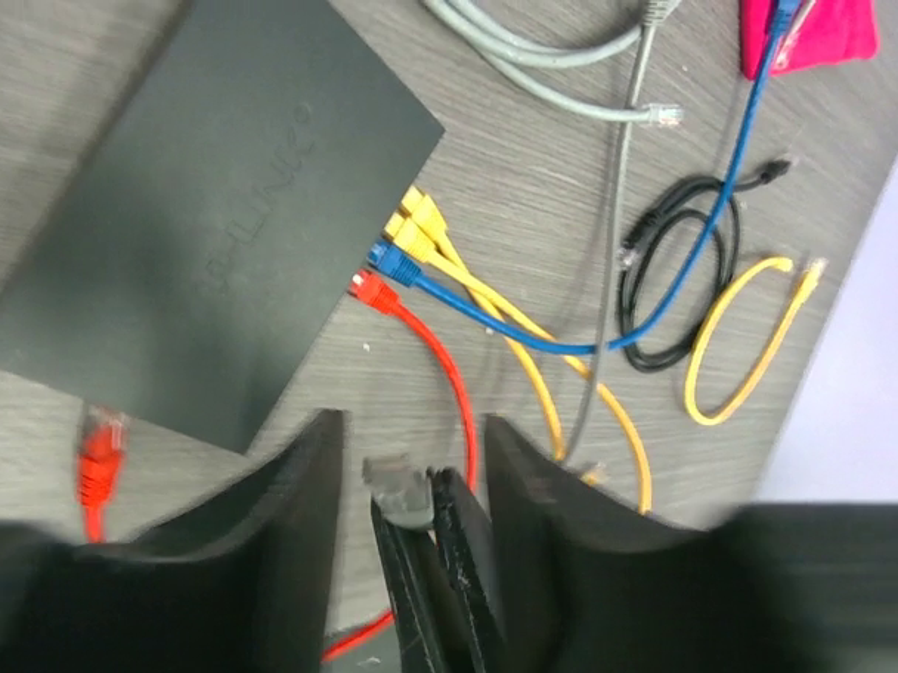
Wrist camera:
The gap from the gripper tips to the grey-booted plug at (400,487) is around 1.8 centimeters.
